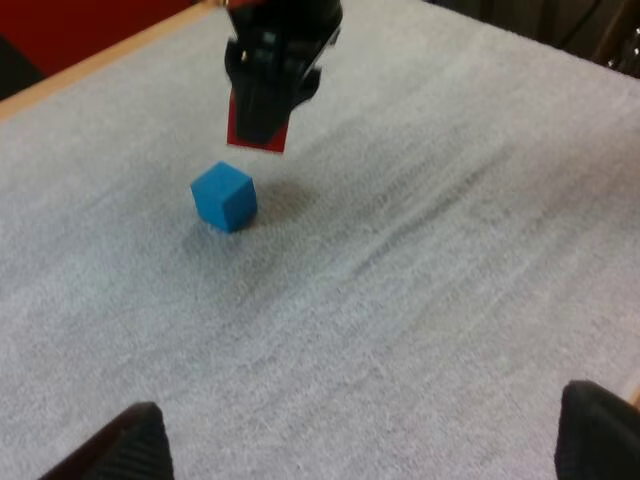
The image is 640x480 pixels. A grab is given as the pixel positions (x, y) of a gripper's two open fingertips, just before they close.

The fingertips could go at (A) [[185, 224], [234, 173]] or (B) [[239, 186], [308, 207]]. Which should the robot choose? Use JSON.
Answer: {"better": "A", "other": "finger_hits_object"}

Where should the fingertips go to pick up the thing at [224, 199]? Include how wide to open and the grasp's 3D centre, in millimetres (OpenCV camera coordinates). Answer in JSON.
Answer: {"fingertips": [[182, 197], [270, 218]], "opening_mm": 90, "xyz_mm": [-98, -39, 555]}

